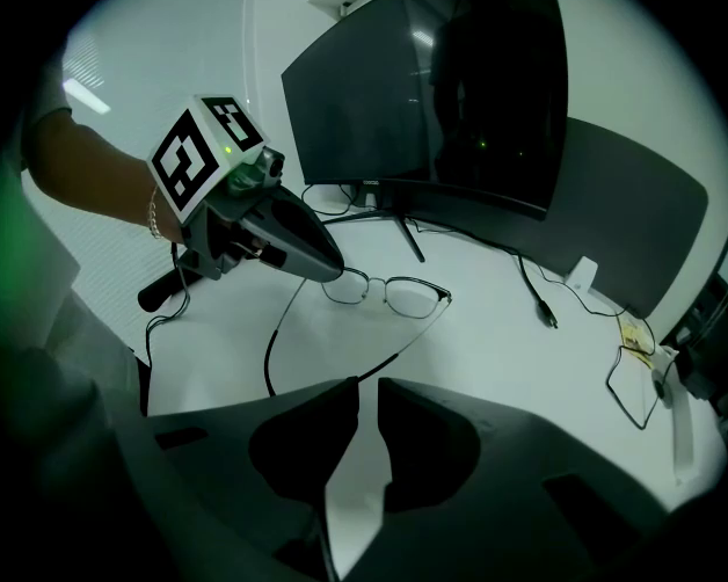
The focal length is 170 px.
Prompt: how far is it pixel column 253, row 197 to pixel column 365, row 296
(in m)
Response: About 0.168 m.

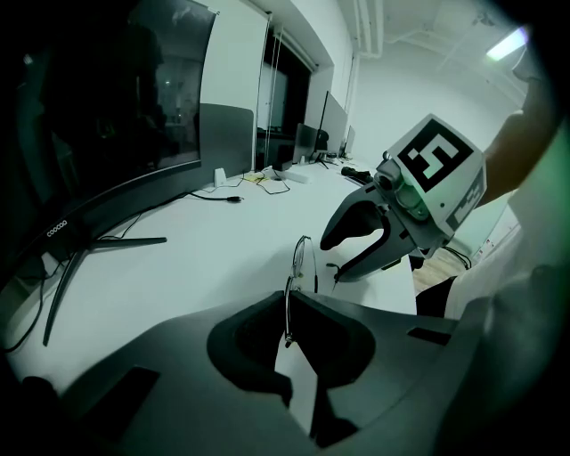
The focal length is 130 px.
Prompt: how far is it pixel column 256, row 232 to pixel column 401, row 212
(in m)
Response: About 0.239 m.

